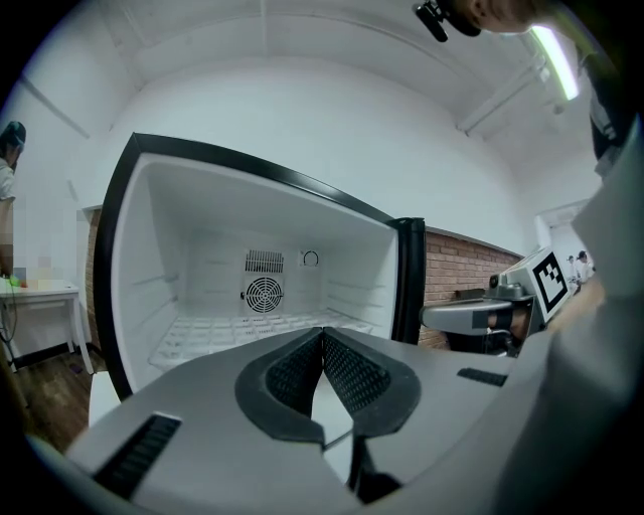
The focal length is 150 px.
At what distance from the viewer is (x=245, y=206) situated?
0.175m

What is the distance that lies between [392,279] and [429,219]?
2.712ft

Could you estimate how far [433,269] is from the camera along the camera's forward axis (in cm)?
94.9

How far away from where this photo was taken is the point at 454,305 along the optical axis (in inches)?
5.31

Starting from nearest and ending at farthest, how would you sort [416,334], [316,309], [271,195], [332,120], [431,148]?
[271,195]
[416,334]
[316,309]
[332,120]
[431,148]

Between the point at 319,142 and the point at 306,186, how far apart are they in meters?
0.807

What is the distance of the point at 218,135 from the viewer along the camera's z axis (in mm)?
637

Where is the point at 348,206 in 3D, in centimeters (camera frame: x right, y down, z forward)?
(3.7, -6.5, 19.6)

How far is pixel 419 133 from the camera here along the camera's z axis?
883 millimetres

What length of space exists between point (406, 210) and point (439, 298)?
71.1cm

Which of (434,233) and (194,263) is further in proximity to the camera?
(434,233)

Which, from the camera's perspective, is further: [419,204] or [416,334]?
[419,204]

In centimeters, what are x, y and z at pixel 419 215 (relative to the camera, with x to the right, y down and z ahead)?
(59.2, -24.1, 81.2)

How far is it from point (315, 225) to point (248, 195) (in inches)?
4.97

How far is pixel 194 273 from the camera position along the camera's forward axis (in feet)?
0.806

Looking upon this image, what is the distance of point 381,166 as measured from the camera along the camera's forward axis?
31.08 inches

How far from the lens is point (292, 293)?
0.363 m

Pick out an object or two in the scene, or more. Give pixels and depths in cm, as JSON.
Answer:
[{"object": "round fan grille", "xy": [265, 295], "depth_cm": 32.0}, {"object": "shelf", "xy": [221, 329], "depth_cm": 21.4}]
